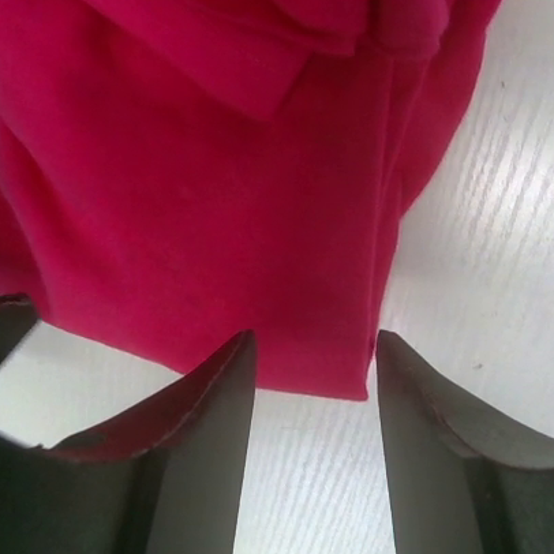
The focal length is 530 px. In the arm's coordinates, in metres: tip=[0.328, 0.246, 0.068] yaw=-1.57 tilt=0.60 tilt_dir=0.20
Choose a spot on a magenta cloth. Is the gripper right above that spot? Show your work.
Magenta cloth: at (198, 134)
Going straight down, the gripper lands at: (325, 305)
Error right in the image ≈ -0.040 m
Error up in the image ≈ 0.055 m
Image right, in the arm's axes = (cos(yaw), sin(yaw)) = (cos(-1.57), sin(-1.57)) = (0.001, -1.000)
Image up, in the arm's axes = (-sin(yaw), cos(yaw)) = (1.000, 0.001)
Move = error right × image right + error up × image up = -0.040 × (0.001, -1.000) + 0.055 × (1.000, 0.001) = (0.055, 0.040) m
Target = tip + move = (0.328, 0.246) + (0.055, 0.040) = (0.383, 0.286) m
Distance to move = √(0.055² + 0.040²) = 0.068 m
Lined up (within 0.02 m)? 0.068 ≥ 0.02, so no
